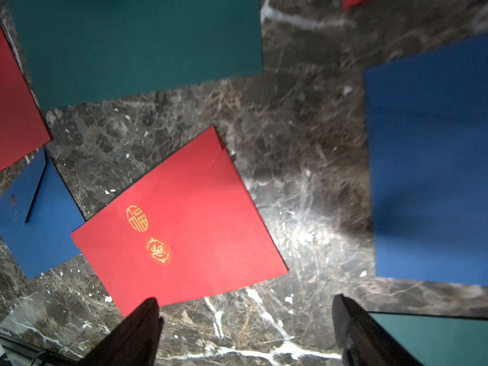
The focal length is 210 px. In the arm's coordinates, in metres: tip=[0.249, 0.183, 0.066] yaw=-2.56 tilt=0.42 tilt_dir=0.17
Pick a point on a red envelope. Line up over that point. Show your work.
Red envelope: pixel (178, 242)
Where the gripper would land: (277, 242)
Gap right in the image ≈ -0.086 m
Gap up in the image ≈ -0.019 m
Image right, in the arm's axes = (cos(yaw), sin(yaw)) = (cos(-2.56), sin(-2.56)) = (-0.836, -0.549)
Image up, in the arm's axes = (-sin(yaw), cos(yaw)) = (0.549, -0.836)
Move = gap right · image right + gap up · image up = -0.086 · (-0.836, -0.549) + (-0.019) · (0.549, -0.836) = (0.061, 0.063) m
Goal = tip + move = (0.249, 0.183) + (0.061, 0.063) = (0.310, 0.246) m
Distance to move = √(0.061² + 0.063²) = 0.088 m
Lined up before moving (within 0.02 m)? 0.088 ≥ 0.02, so no
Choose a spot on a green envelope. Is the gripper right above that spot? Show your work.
Green envelope: pixel (103, 50)
Where the gripper would land: (277, 242)
Gap right in the image ≈ -0.136 m
Gap up in the image ≈ 0.122 m
Image right, in the arm's axes = (cos(yaw), sin(yaw)) = (cos(-2.56), sin(-2.56)) = (-0.836, -0.549)
Image up, in the arm's axes = (-sin(yaw), cos(yaw)) = (0.549, -0.836)
Move = gap right · image right + gap up · image up = -0.136 · (-0.836, -0.549) + 0.122 · (0.549, -0.836) = (0.181, -0.027) m
Goal = tip + move = (0.249, 0.183) + (0.181, -0.027) = (0.430, 0.156) m
Distance to move = √(0.181² + (-0.027)²) = 0.183 m
Lined up (within 0.02 m)? 0.183 ≥ 0.02, so no
